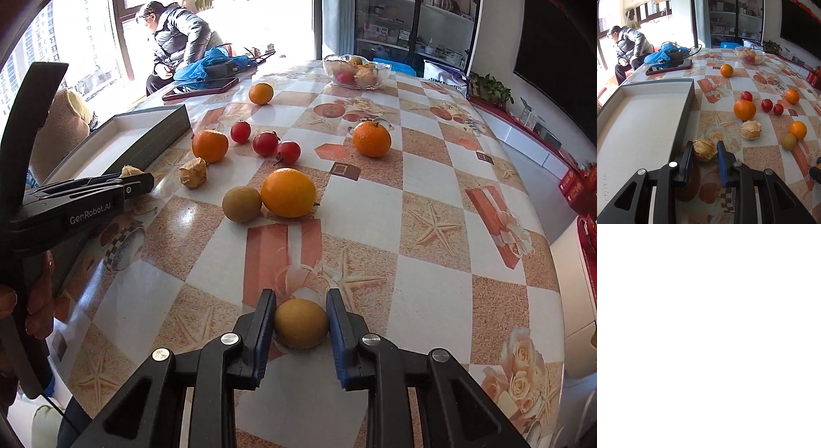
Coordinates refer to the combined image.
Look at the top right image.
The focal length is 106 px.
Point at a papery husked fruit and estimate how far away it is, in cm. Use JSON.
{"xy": [705, 149], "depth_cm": 10.7}
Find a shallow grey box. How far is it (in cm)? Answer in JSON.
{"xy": [679, 120], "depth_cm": 12.5}
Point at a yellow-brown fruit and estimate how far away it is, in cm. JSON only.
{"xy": [789, 141], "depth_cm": 11.2}
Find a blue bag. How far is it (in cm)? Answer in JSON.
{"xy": [664, 52], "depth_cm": 33.4}
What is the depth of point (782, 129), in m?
0.149
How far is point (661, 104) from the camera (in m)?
0.195
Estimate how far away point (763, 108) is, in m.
0.168
